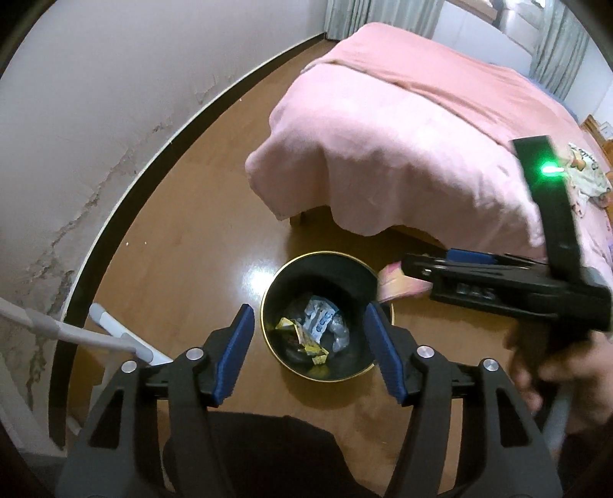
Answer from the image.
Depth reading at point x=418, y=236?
About 56.1 cm
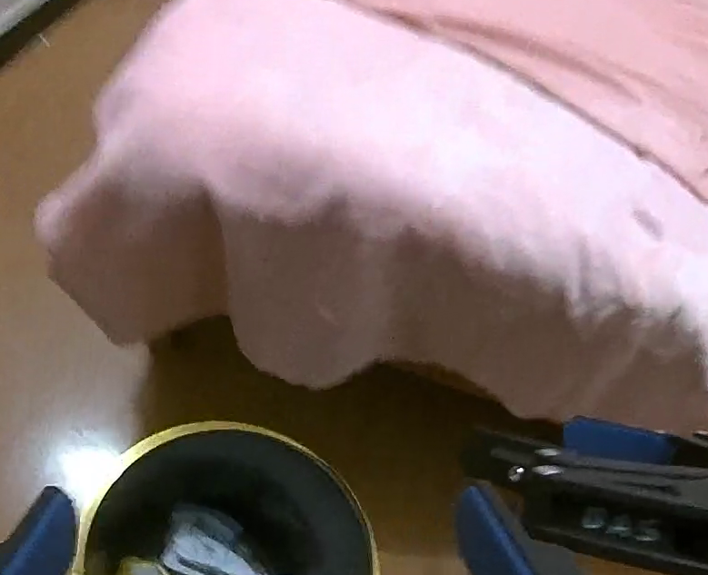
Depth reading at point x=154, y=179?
About 35.8 cm
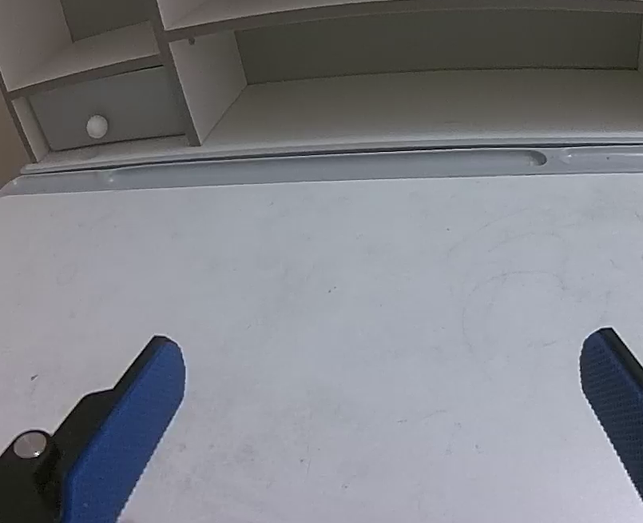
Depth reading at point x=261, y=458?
About 22.6 cm
